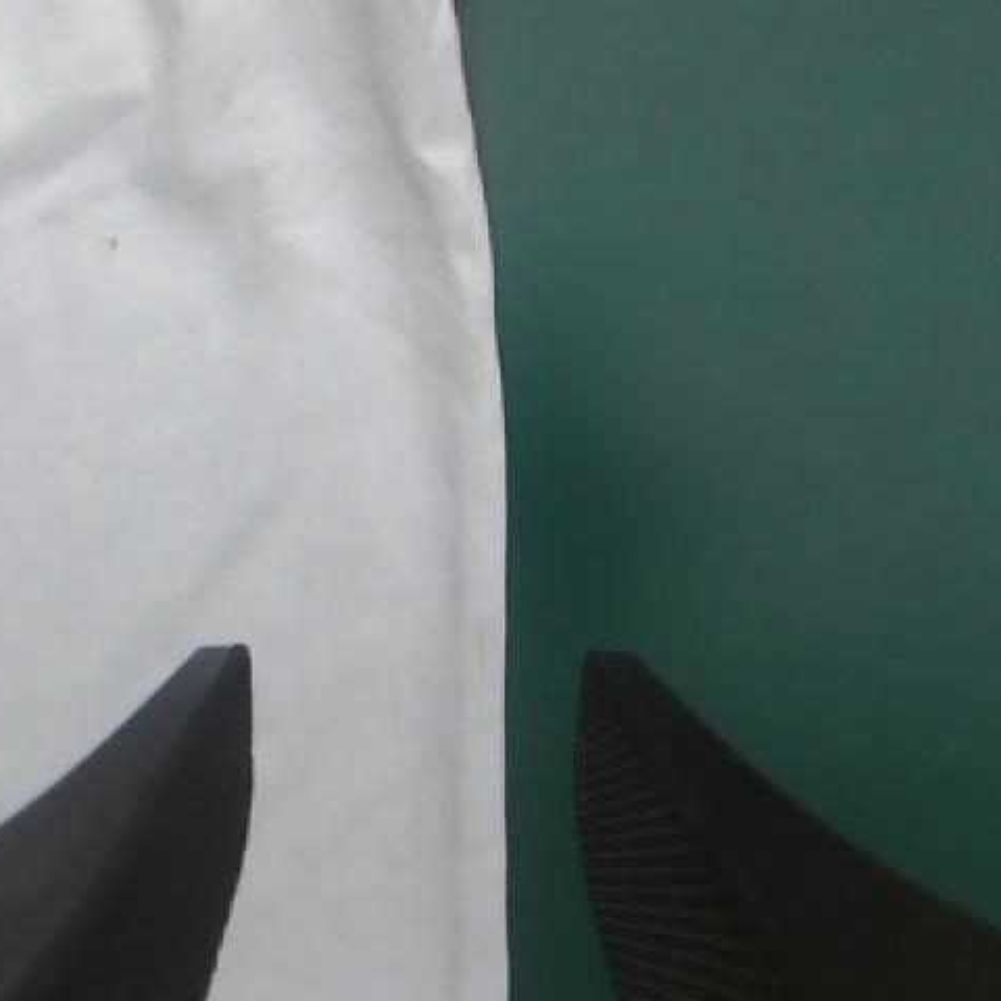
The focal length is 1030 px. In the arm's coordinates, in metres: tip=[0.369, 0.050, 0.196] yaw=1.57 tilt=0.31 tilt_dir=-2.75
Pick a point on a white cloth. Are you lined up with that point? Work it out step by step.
White cloth: pixel (119, 355)
Where the gripper would land: (467, 560)
Error right in the image ≈ -0.081 m
Error up in the image ≈ 0.045 m
Image right, in the arm's axes = (cos(yaw), sin(yaw)) = (cos(1.57), sin(1.57)) = (0.001, 1.000)
Image up, in the arm's axes = (-sin(yaw), cos(yaw)) = (-1.000, 0.001)
Move = error right × image right + error up × image up = -0.081 × (0.001, 1.000) + 0.045 × (-1.000, 0.001) = (-0.045, -0.081) m
New position = tip + move = (0.369, 0.050) + (-0.045, -0.081) = (0.324, -0.031) m
Distance to move = √((-0.045)² + (-0.081)²) = 0.093 m
Lined up (within 0.02 m)? 0.093 ≥ 0.02, so no
